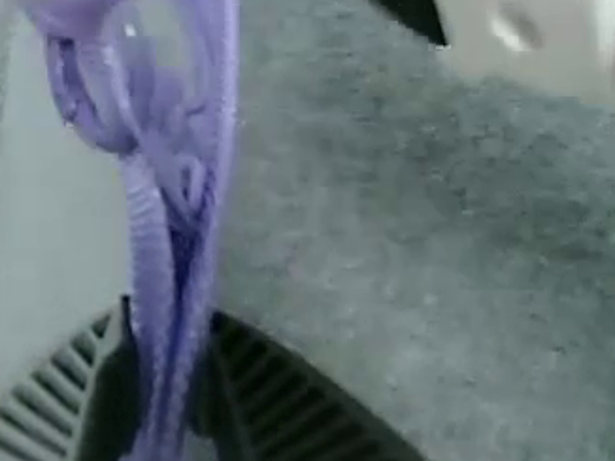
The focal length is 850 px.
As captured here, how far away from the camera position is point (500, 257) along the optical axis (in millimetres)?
404

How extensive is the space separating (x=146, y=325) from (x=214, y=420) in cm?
1.7

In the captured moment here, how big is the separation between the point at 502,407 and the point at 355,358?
0.202 feet

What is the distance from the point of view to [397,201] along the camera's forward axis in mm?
410

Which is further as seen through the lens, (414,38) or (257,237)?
(414,38)

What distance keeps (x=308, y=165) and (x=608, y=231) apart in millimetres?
147

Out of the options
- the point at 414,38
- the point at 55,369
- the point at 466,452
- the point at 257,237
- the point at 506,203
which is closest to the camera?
the point at 55,369

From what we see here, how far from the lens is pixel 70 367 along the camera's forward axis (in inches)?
4.46

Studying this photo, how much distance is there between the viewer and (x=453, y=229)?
0.408 m

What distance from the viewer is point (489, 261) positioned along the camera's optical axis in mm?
402

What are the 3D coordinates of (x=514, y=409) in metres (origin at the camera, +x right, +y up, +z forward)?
(0.083, -0.072, 0.361)

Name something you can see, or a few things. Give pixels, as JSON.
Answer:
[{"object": "pale see-through panel", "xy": [49, 206]}]

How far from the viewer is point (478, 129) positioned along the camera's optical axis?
0.449 metres

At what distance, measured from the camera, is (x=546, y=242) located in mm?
415

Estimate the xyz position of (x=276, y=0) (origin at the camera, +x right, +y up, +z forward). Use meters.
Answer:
(-0.017, 0.128, 0.472)

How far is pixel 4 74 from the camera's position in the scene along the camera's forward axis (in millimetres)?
396

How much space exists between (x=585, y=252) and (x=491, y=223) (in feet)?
0.148

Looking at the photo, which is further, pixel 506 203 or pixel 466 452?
pixel 506 203
